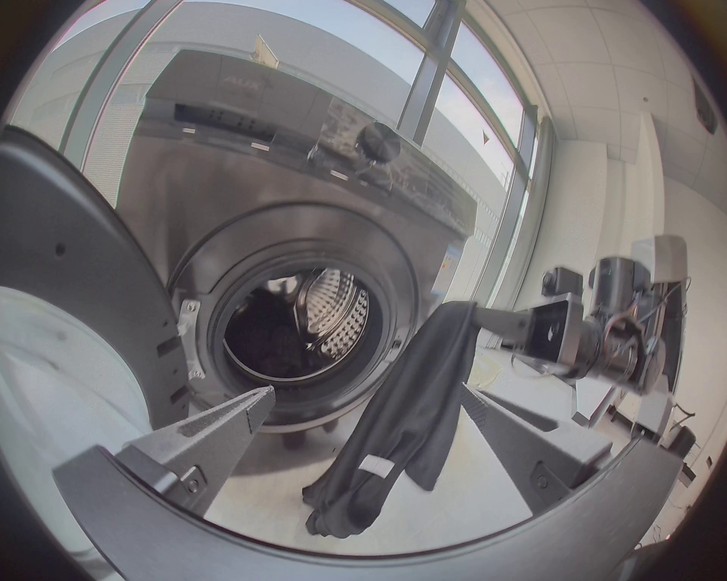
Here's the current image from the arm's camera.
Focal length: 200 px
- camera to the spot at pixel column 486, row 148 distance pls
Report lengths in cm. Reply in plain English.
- Relative to the camera, the spot at pixel column 486, row 148 sits at a depth of 122.6 cm.
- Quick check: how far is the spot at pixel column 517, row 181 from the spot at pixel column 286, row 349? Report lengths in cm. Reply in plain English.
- Between the spot at pixel column 517, row 181 and the spot at pixel column 286, row 349, the distance is 240.5 cm.
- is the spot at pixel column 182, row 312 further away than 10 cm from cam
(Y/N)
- Y
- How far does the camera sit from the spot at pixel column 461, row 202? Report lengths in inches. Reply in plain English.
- The distance from the camera to the spot at pixel column 461, row 202 is 14.0 in.
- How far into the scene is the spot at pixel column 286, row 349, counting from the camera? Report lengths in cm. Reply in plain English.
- Looking through the camera, the spot at pixel column 286, row 349 is about 42.8 cm away.
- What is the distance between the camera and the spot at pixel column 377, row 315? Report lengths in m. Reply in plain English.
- The spot at pixel column 377, row 315 appears at a camera distance of 0.375 m.
